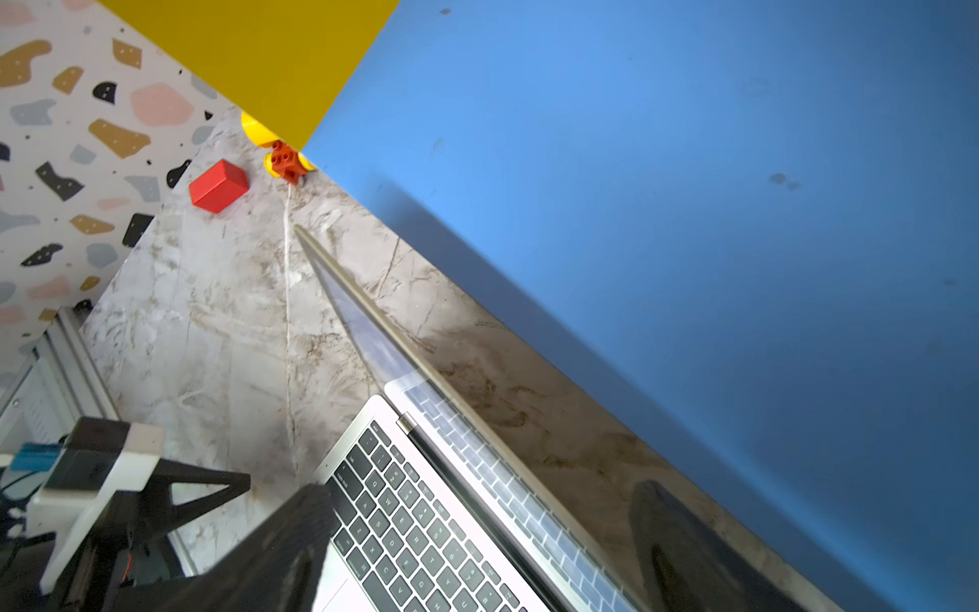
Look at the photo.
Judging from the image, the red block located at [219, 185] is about 6.7 cm long.
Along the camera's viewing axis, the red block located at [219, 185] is 40.1 cm out.
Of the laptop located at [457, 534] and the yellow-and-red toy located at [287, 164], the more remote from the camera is the yellow-and-red toy.
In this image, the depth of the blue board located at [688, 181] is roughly 14.0 cm.
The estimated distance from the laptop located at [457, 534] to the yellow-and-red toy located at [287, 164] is 38.1 cm.
